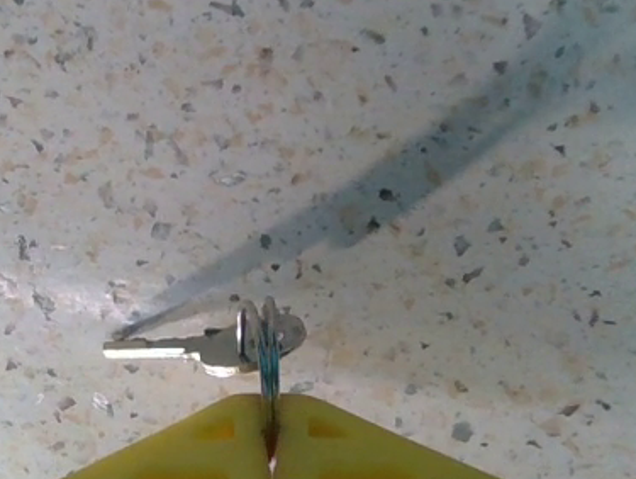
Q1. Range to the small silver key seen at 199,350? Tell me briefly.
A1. From the lens, the small silver key seen at 199,350 is about 4.5 in away.

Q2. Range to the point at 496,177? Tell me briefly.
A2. From the lens, the point at 496,177 is about 4.1 in away.

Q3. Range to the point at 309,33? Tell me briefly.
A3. From the lens, the point at 309,33 is about 3.9 in away.

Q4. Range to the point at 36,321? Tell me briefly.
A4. From the lens, the point at 36,321 is about 4.7 in away.

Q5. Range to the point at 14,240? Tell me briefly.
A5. From the lens, the point at 14,240 is about 4.5 in away.

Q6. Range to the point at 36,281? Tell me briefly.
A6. From the lens, the point at 36,281 is about 4.6 in away.

